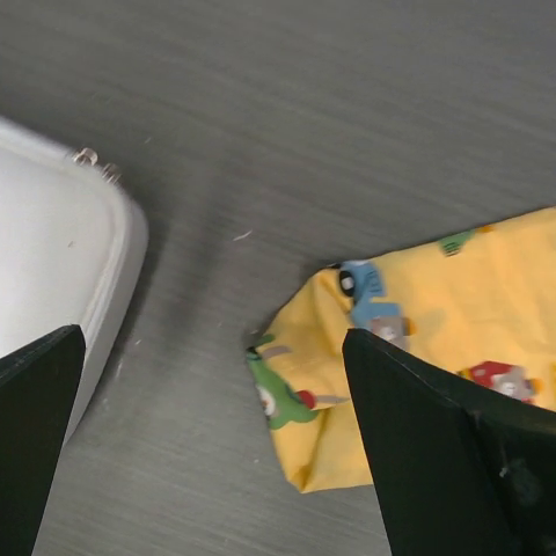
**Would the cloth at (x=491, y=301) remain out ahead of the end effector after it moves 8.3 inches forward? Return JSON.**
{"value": false}

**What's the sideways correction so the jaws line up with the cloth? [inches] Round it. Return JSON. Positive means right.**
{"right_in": 8}

